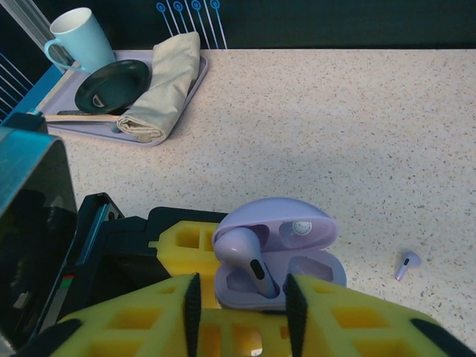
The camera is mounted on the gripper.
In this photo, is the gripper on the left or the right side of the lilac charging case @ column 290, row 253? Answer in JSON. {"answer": "left"}
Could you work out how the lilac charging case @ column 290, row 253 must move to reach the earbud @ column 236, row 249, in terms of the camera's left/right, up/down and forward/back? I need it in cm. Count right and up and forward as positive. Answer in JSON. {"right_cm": -2.1, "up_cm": 0.4, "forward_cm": -0.9}
